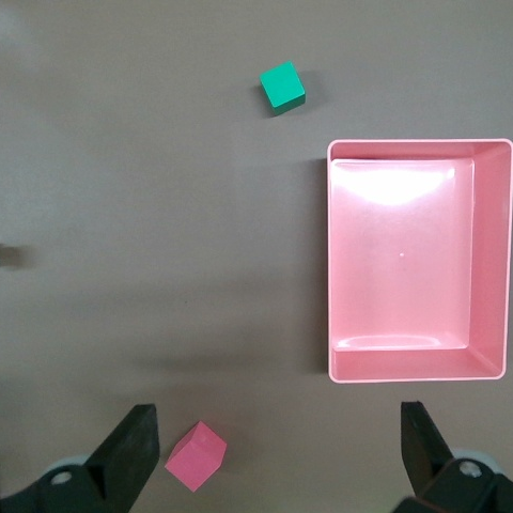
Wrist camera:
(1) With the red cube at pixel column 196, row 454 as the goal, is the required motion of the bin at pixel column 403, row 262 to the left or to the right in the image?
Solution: left
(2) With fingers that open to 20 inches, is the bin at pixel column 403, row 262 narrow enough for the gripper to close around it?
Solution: yes
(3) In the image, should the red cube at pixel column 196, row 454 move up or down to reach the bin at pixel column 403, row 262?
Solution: up
